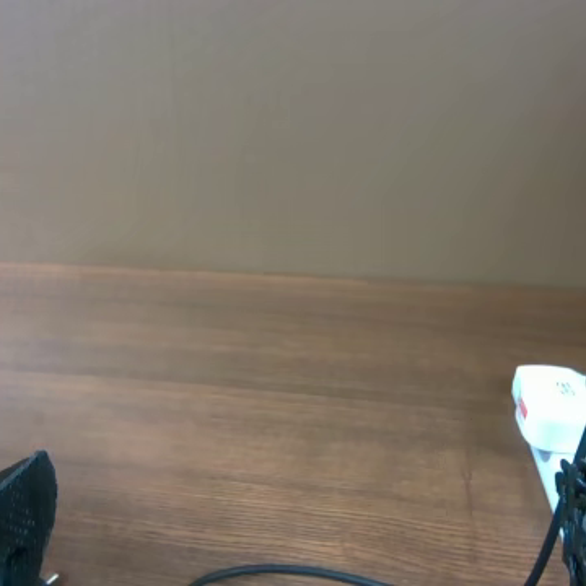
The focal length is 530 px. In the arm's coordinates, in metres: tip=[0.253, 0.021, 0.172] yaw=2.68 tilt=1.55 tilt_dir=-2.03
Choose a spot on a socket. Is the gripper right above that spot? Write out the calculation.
Socket: at (573, 406)
Going straight down, the gripper lands: below the picture
Gap right in the picture ≈ 0.162 m
Gap up in the picture ≈ 0.195 m
Picture right, in the arm's axes = (cos(yaw), sin(yaw)) = (cos(2.68), sin(2.68)) = (-0.895, 0.445)
Picture up, in the arm's axes = (-sin(yaw), cos(yaw)) = (-0.445, -0.895)
Move = gap right · picture right + gap up · picture up = 0.162 · (-0.895, 0.445) + 0.195 · (-0.445, -0.895) = (-0.232, -0.102) m
New position = tip + move = (0.253, 0.021) + (-0.232, -0.102) = (0.021, -0.081) m
Length of the move = √((-0.232)² + (-0.102)²) = 0.253 m
Lined up (within 0.02 m)? 0.253 ≥ 0.02, so no
